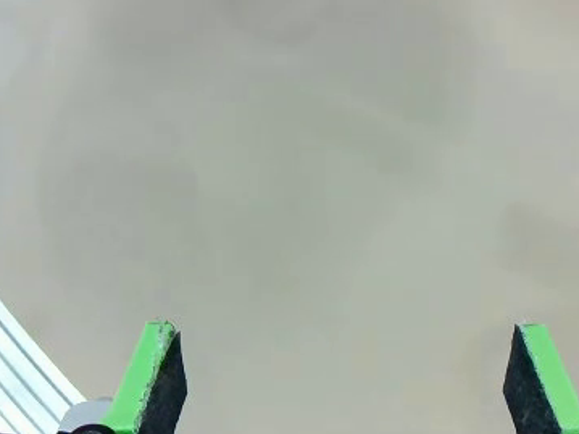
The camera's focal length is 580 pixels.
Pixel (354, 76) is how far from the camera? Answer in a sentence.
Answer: It's roughly 428 mm from the lens.
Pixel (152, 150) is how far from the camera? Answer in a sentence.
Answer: It's roughly 447 mm from the lens.
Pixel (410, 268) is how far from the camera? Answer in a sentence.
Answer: It's roughly 422 mm from the lens.
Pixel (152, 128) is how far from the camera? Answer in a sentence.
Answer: It's roughly 448 mm from the lens.
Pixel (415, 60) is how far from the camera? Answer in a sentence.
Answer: It's roughly 422 mm from the lens.
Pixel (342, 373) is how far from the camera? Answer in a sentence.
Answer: It's roughly 427 mm from the lens.
